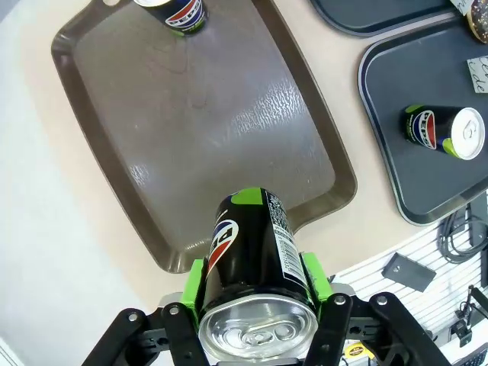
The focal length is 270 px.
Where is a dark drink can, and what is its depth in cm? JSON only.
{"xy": [258, 316], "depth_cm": 9.7}
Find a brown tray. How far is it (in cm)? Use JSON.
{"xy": [191, 121], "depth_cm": 32.5}
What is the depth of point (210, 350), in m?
0.104
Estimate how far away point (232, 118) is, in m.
0.323
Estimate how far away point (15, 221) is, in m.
0.393
